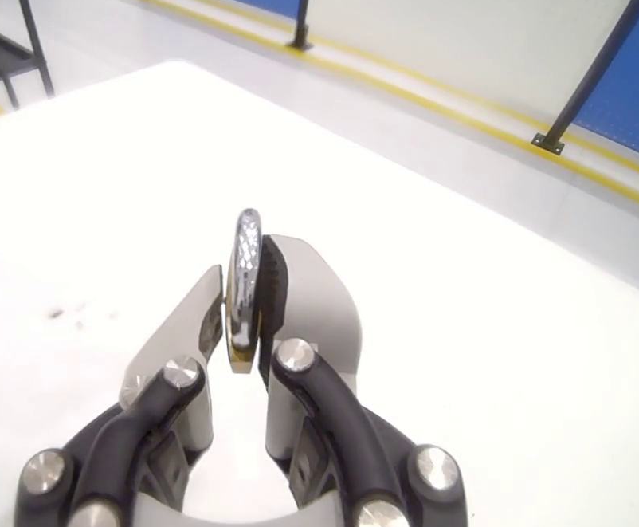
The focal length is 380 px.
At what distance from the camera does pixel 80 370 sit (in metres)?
0.254

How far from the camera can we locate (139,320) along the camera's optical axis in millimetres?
291

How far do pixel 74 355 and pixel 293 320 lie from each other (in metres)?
0.242

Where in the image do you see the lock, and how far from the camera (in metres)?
[247, 300], 0.108 metres

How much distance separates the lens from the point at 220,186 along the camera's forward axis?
42.4cm

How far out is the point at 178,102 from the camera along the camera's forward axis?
0.531m

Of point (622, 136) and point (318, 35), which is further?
point (318, 35)

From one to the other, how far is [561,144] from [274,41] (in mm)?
1641

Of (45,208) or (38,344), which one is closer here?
(38,344)

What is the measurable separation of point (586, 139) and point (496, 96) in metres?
0.442

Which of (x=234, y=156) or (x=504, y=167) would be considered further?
(x=504, y=167)

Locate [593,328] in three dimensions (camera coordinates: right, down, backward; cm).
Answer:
(25.3, 6.0, -38.7)

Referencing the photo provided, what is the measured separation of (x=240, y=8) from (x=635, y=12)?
2100mm

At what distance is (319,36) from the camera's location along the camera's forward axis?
2.329 metres

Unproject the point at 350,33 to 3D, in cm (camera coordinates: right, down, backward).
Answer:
(17.5, -129.8, -222.5)

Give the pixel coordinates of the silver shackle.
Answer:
(247, 237)

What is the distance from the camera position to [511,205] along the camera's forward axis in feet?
5.179

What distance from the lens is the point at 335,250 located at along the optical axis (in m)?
0.391

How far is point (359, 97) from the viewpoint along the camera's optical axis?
198.1 cm
